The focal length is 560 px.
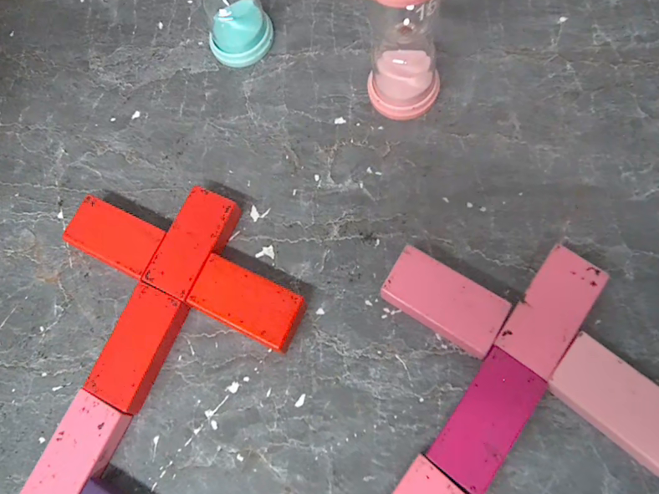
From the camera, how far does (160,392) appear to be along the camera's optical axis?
0.304 metres

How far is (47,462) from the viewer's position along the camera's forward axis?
0.939 ft

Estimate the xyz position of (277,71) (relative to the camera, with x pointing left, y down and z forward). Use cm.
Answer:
(3.5, -10.8, 36.4)

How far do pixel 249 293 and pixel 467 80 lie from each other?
0.179 metres

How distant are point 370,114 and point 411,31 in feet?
0.221

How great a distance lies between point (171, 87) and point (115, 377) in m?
0.180

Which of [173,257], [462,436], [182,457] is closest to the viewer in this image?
[462,436]

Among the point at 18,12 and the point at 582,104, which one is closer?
the point at 582,104

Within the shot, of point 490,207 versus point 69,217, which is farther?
point 69,217

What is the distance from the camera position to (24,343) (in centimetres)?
32.4

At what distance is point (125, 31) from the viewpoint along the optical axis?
393mm

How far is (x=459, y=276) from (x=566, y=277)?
0.052 metres

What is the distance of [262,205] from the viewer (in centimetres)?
33.3

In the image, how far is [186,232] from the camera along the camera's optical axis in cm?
31.7

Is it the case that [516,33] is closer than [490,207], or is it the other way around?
[490,207]

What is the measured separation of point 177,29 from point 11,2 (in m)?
0.145

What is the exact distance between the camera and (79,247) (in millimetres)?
325

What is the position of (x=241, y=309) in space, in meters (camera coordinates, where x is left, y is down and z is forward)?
(0.048, 0.030, 0.299)

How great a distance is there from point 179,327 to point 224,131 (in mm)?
119

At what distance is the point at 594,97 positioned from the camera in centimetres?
32.7

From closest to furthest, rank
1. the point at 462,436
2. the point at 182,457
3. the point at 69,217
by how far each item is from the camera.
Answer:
the point at 462,436, the point at 182,457, the point at 69,217

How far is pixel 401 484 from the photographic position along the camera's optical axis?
0.864 ft

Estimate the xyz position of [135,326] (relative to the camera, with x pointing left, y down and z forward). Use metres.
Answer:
(0.106, 0.039, 0.303)
